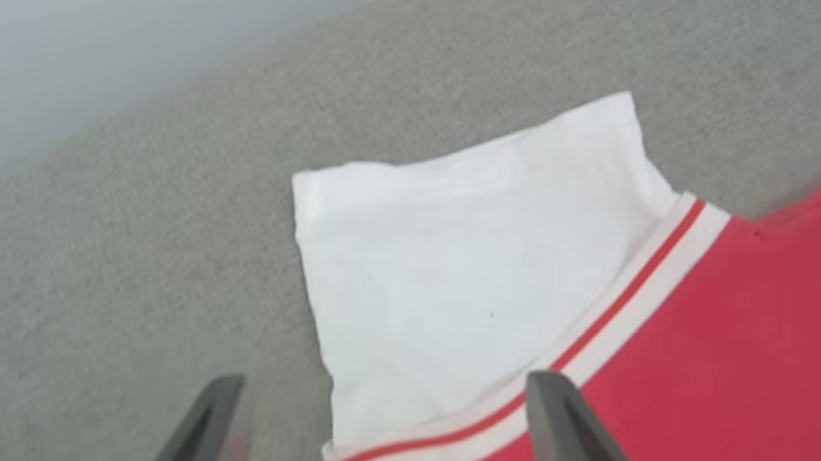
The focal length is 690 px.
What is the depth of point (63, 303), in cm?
28.9
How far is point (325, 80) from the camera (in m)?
0.33
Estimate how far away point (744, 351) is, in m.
0.25
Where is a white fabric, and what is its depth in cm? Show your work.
Position in the image: (463, 247)
Edge pixels: (313, 311), (653, 227)
Apparent size = sqrt((653 - 313)^2 + (311 - 227)^2) = 350 px
Physical size ≈ 13.9 cm
Depth = focal length * physical size / apparent size = 690 * 13.9 / 350 = 27.4 cm
